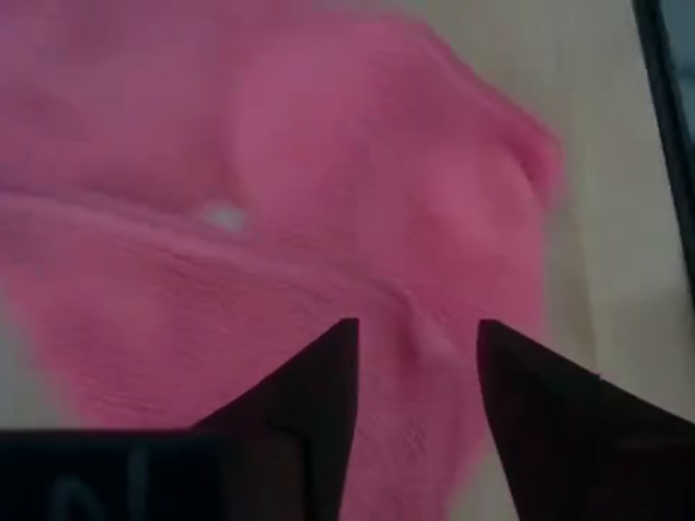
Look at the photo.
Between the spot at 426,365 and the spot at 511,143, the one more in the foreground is the spot at 426,365.
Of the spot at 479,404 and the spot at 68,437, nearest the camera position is the spot at 68,437.
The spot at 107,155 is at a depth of 15.4 cm.
